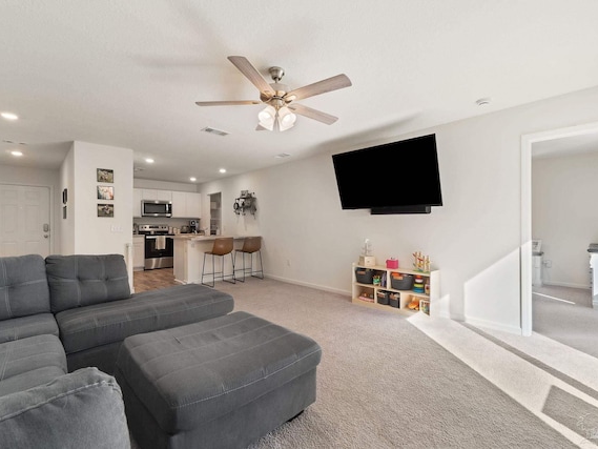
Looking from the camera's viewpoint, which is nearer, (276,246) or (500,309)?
(500,309)

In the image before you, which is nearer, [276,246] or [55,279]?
[55,279]

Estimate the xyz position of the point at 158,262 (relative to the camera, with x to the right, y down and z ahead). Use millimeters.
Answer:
(-3538, 950, 7357)

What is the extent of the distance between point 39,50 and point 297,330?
3.18 meters

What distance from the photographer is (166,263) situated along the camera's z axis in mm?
7537

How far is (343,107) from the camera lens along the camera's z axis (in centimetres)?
305

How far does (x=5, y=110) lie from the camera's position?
3075 millimetres

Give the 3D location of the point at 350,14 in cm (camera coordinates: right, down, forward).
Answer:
(30, -123, 171)

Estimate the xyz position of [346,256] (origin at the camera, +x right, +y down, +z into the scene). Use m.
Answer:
(0.76, 0.51, 4.74)

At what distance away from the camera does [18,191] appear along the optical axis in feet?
19.8

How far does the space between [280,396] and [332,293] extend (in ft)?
10.7

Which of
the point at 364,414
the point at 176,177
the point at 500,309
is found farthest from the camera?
the point at 176,177

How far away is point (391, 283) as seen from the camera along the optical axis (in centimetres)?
391

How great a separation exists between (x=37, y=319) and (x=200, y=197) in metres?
6.70

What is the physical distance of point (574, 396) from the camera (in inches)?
76.4

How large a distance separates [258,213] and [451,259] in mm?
4056

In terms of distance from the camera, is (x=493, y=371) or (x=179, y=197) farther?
(x=179, y=197)

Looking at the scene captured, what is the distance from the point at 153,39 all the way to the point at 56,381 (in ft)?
7.01

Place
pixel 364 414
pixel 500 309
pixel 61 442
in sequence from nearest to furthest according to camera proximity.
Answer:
pixel 61 442 < pixel 364 414 < pixel 500 309

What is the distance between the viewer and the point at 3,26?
1.80 meters

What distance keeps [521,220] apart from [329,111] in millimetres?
2288

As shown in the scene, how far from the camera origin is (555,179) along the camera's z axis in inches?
197

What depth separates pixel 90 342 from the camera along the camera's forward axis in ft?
6.67
